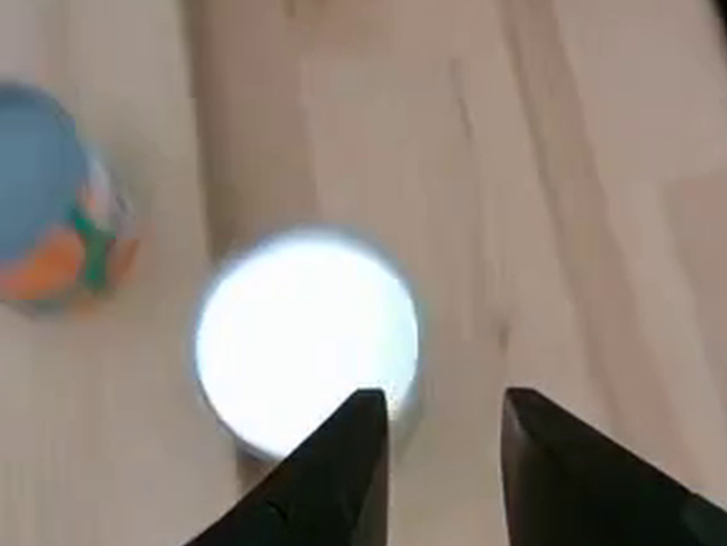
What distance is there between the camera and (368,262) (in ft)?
0.784

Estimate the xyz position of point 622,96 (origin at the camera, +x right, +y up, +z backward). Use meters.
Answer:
(0.113, 0.077, -0.355)

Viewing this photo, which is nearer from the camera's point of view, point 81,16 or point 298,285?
point 298,285

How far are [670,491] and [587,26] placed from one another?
1.072ft

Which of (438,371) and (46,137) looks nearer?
(46,137)

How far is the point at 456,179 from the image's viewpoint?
34.6cm

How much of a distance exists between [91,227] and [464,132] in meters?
0.167

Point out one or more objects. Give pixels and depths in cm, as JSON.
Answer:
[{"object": "can", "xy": [303, 343], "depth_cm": 23.2}, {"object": "desk", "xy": [559, 195], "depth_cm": 34.2}]

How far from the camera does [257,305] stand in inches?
9.29

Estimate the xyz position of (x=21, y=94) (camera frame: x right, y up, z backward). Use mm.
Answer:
(-108, 56, -257)

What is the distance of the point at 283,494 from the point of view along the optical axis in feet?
0.243

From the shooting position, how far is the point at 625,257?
1.092 ft

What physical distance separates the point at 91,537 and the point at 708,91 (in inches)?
11.97

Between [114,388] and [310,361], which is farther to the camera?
[114,388]

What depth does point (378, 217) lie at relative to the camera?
0.343 m

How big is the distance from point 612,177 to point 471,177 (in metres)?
0.059

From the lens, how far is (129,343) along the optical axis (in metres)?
0.286

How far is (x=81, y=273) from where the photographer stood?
0.268m
